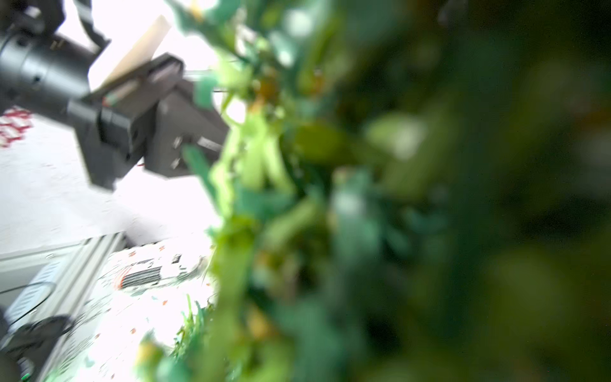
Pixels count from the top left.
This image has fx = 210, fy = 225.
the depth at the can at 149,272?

From the lens, the can at 149,272 is about 17.1 in away.

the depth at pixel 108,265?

From the lens, pixel 108,265 is about 19.4 in away.

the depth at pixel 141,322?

From the lens, pixel 141,322 is about 15.4 in away.

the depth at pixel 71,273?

From the lens, pixel 71,273 is about 18.5 in away.

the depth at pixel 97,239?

From the lens, pixel 97,239 is about 21.9 in away.

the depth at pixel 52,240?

From the lens, pixel 52,240 is about 21.2 in away.

